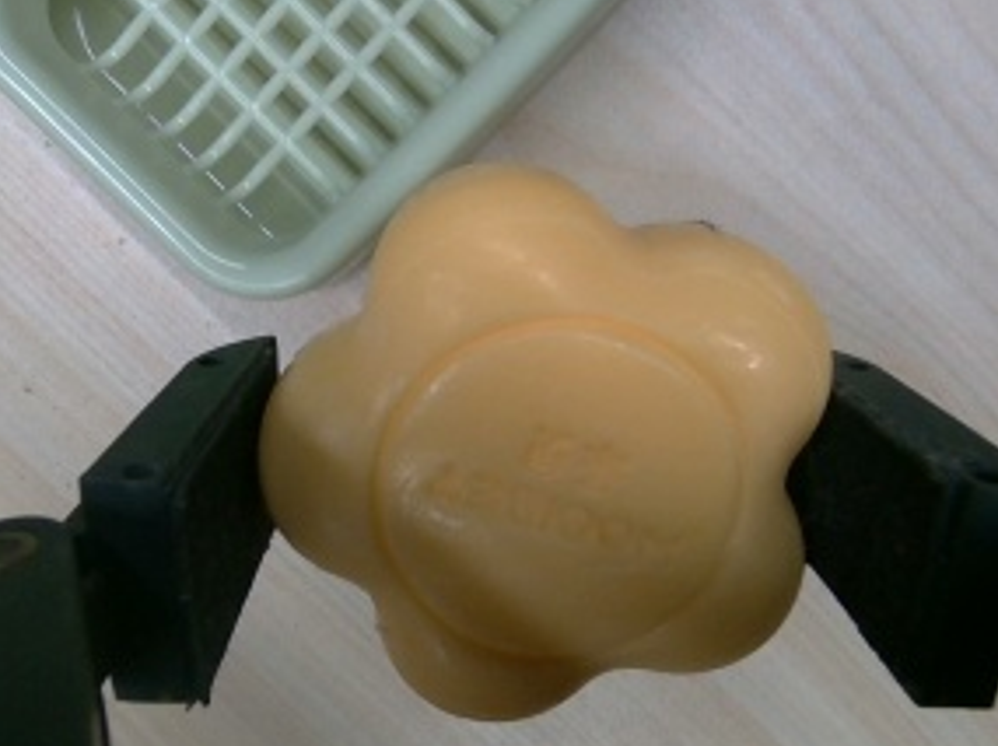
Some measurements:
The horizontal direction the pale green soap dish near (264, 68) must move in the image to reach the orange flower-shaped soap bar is right.
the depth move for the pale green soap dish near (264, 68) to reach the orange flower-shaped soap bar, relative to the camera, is closer
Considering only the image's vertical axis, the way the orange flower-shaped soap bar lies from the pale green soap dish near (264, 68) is down.
